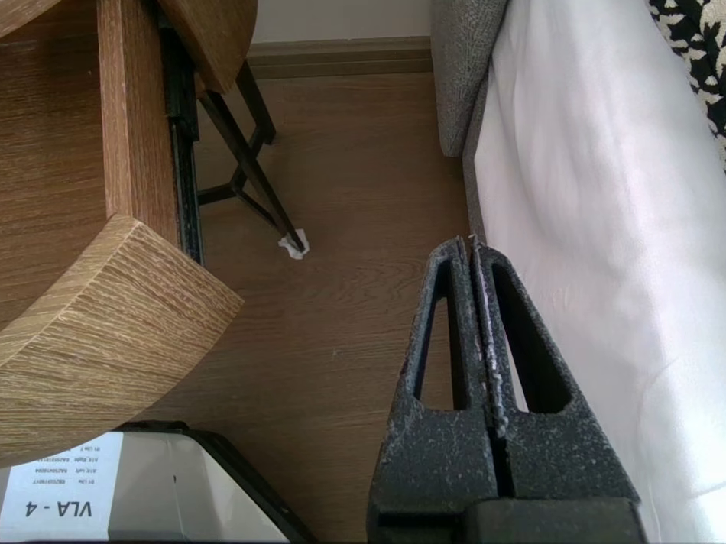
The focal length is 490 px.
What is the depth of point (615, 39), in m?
0.249
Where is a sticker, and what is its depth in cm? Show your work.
Position in the image: (58, 490)
Edge pixels: (6, 488), (114, 486)
Span in the image = √((114 - 6)² + (488 - 486)²) = 108 px
Real span ≈ 10.5 cm
Depth = focal length × real span / span in the image = 490 × 10.5 / 108 = 47.6 cm
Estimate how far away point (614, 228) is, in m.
0.235
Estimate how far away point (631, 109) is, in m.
0.235
